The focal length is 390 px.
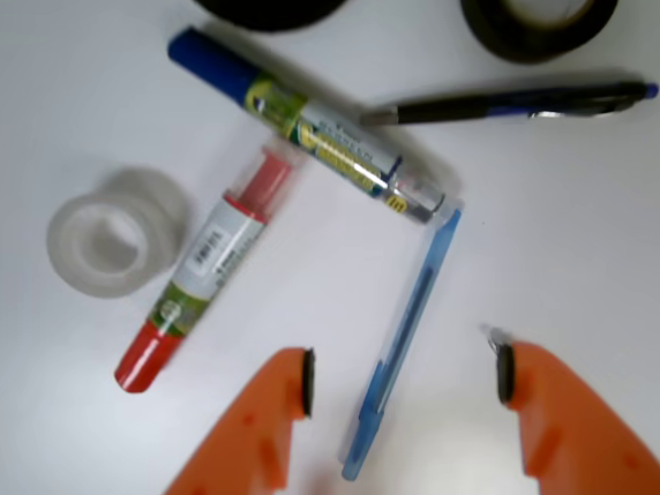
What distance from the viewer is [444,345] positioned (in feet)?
0.64

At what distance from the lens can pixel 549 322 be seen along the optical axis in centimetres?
19.2

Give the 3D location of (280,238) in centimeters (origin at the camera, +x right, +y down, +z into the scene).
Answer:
(-2.3, -0.4, 18.5)

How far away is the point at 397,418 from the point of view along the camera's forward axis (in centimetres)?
20.1

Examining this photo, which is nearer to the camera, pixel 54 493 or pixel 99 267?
pixel 99 267

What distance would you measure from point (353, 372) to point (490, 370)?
7.1cm

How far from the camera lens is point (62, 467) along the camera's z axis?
204 millimetres

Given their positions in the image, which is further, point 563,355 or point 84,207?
point 563,355

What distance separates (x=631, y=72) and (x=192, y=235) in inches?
8.49

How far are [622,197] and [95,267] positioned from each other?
0.24 m

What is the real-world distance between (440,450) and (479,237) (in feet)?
0.38

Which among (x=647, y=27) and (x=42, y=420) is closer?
(x=647, y=27)

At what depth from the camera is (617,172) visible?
18.1 centimetres

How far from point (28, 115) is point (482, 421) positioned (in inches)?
10.20

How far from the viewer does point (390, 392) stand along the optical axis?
0.19m

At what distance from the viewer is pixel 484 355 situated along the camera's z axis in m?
0.20

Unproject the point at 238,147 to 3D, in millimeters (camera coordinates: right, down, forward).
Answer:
(-40, -44, 180)

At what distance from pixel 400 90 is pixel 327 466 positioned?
191 mm

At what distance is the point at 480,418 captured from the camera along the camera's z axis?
0.659ft

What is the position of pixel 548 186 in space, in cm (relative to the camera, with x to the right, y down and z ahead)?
(10.4, -2.9, 18.2)

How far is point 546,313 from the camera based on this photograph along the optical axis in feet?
0.63
